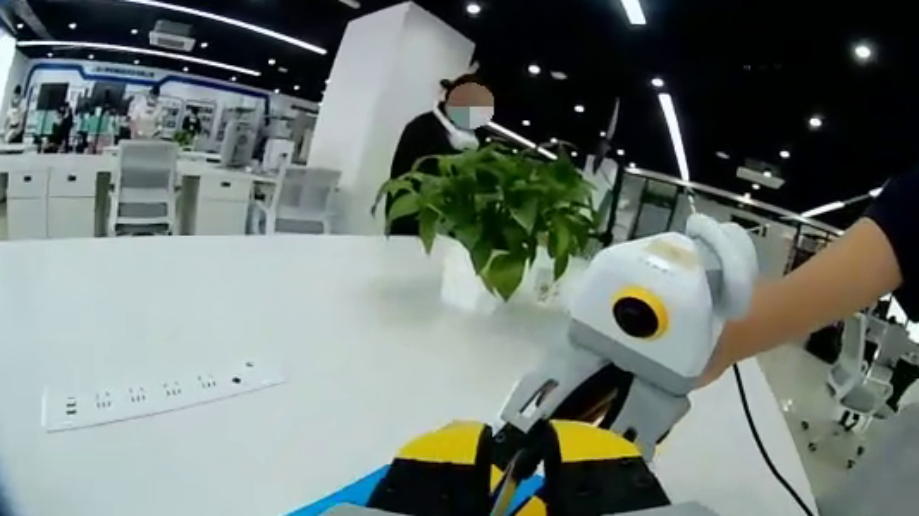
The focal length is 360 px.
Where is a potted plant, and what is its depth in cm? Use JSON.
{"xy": [494, 214], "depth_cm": 56.7}
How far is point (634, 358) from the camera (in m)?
0.165
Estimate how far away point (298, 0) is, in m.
2.804
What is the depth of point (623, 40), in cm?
309.5
